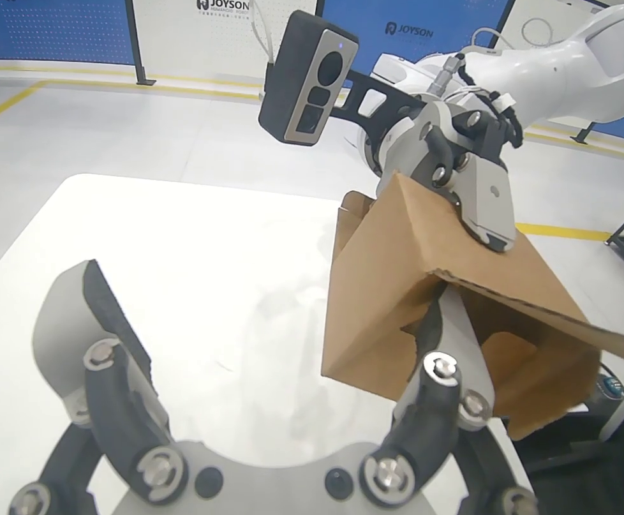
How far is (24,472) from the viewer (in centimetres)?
20.0

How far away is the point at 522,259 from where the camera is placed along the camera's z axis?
0.144 meters

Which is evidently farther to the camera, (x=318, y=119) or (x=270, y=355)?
(x=270, y=355)

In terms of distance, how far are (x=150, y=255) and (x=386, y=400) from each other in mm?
344

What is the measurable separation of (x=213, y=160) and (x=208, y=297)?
1.657 m

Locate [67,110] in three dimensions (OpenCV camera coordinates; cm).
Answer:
(-175.0, -106.6, 197.9)

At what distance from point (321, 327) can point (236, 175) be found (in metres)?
1.543

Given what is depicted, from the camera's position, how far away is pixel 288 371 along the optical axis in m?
0.324

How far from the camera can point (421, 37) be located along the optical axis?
2591 millimetres

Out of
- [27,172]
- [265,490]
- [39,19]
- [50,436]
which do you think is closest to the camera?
[265,490]

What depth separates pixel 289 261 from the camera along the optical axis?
44.6 cm

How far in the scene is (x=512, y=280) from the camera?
0.399ft

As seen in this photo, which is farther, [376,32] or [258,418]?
[376,32]

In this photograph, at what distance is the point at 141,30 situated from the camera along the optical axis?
90.96 inches

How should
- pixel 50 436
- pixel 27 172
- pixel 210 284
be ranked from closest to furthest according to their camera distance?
pixel 50 436 < pixel 210 284 < pixel 27 172

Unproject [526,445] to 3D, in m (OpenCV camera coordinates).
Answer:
(0.435, 0.380, 0.622)

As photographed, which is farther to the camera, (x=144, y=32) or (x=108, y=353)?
(x=144, y=32)

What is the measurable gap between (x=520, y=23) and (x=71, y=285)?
3.645 metres

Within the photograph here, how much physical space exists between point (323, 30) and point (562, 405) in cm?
19.8

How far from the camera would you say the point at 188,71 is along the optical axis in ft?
8.447

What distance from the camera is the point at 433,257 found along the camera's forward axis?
110mm

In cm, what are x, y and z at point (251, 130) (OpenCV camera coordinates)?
(-43.9, -92.7, 221.5)

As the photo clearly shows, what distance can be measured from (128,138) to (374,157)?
2.100m
